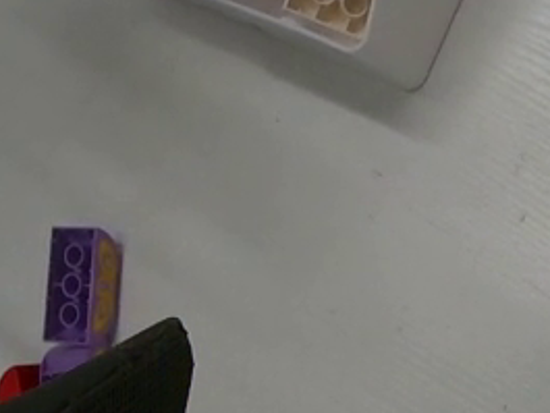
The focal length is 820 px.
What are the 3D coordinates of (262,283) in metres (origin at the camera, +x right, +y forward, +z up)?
(-0.006, 0.432, -0.040)

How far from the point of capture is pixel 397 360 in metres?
0.39

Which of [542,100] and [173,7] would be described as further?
[173,7]

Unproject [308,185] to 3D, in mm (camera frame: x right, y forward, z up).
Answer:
(18, 426, 10)

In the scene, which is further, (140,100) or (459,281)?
(140,100)

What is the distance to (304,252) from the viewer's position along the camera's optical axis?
42.2 centimetres

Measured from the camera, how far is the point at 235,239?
44.3 cm

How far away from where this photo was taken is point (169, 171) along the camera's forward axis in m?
0.47

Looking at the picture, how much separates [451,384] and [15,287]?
0.908ft

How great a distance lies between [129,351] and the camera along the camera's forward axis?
0.426 feet

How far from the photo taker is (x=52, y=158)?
20.24 inches

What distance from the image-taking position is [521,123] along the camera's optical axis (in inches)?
14.67

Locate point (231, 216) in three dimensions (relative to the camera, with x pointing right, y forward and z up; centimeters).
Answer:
(-2.2, 44.7, -0.6)

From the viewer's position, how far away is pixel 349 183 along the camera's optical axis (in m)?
0.41

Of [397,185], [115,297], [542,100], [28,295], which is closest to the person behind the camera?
[542,100]

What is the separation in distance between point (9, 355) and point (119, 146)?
5.60 inches

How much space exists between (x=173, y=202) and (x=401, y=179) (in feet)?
0.44

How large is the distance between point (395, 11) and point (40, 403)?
0.27 m

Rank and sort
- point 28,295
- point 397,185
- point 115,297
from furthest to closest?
point 28,295
point 115,297
point 397,185

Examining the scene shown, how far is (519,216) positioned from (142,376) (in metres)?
0.28

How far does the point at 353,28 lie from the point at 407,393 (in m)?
0.18

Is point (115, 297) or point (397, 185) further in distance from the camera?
point (115, 297)

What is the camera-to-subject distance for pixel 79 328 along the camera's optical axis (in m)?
0.46
